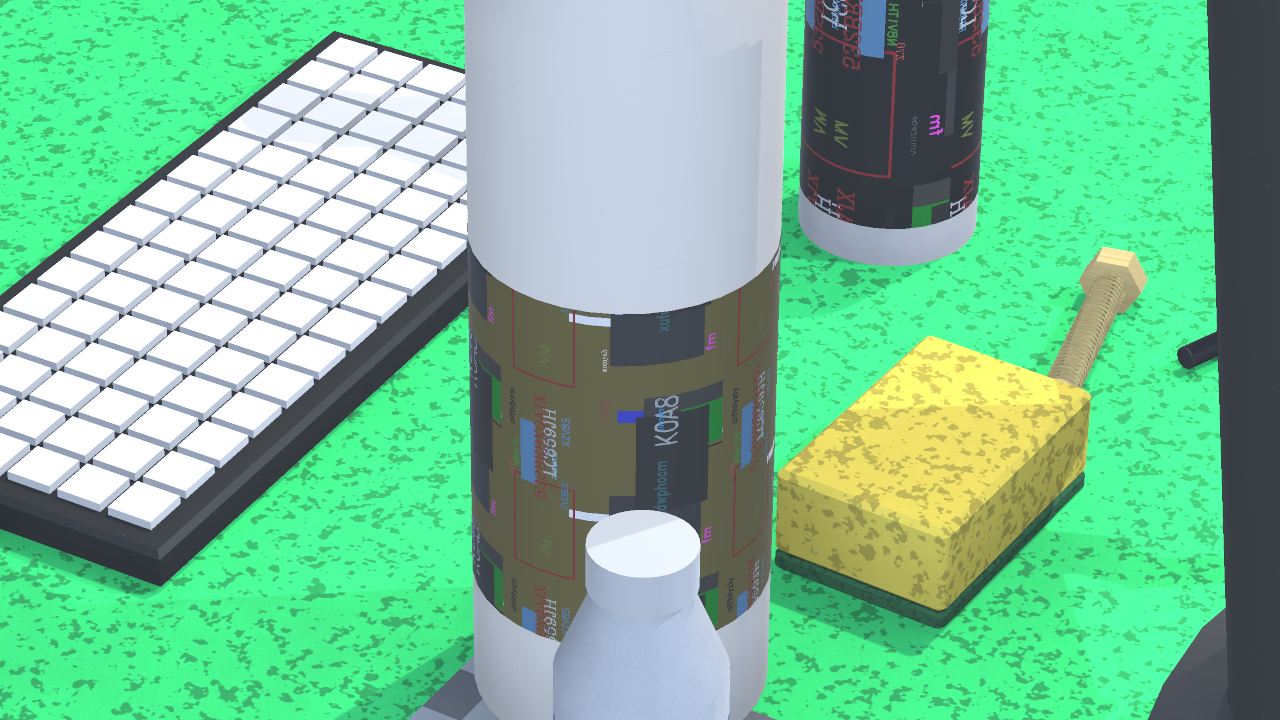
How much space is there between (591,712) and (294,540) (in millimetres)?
241

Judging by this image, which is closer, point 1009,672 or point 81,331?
point 1009,672

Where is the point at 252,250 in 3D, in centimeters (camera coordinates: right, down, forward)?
(-13.0, -3.7, 149.3)

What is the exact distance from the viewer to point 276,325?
1.459 metres

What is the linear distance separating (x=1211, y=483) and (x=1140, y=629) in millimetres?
82

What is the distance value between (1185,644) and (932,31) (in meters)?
0.242

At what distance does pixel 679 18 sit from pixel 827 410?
30.3cm

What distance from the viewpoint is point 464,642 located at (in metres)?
1.342

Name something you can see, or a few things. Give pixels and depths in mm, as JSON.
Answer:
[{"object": "keyboard", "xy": [234, 308], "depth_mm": 1465}]

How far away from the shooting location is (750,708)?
1314mm

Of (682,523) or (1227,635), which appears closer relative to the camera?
(1227,635)

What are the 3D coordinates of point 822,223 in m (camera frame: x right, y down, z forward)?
(0.063, -0.047, 1.523)

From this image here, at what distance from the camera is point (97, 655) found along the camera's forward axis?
133.5 cm

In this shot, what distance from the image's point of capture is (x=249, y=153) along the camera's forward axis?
1546mm

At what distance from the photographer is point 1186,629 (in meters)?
1.350

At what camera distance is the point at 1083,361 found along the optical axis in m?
1.449

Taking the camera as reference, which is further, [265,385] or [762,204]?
[265,385]

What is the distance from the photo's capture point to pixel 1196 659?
3.633 feet
